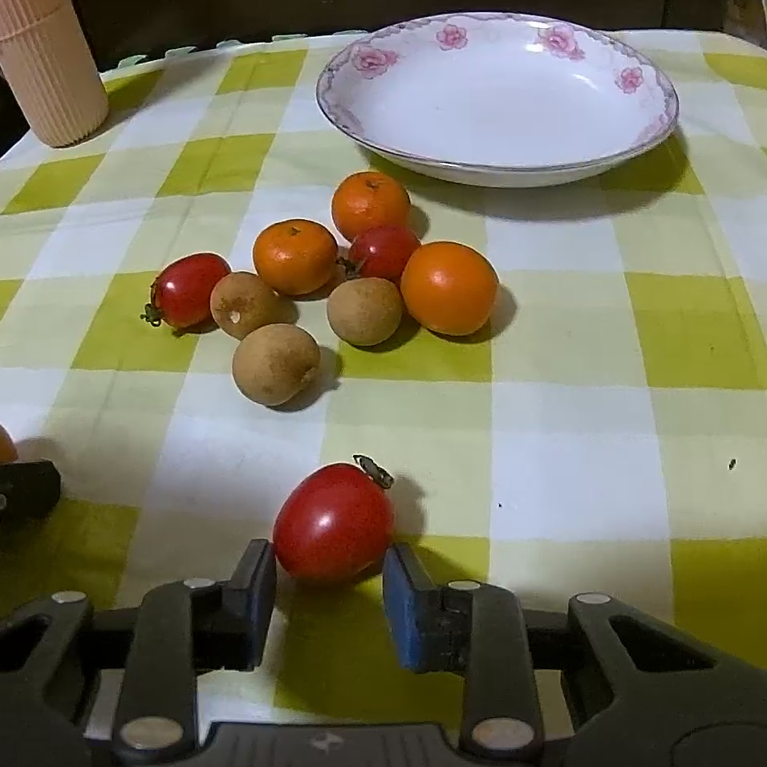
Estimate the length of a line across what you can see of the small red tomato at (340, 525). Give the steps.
True size ≈ 2.6 cm
Edges: (299, 484), (375, 561)
Apparent size = √((375 - 299)² + (561 - 484)²) = 108 px
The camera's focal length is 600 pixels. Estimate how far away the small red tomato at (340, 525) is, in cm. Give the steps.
Depth = focal length × true size / apparent size = 600 × 2.6 / 108 = 14.4 cm
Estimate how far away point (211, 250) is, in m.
0.262
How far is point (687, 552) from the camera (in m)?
0.155
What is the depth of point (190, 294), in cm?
22.3
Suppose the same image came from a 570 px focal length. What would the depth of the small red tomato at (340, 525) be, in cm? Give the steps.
Depth = focal length × true size / apparent size = 570 × 2.6 / 108 = 13.7 cm
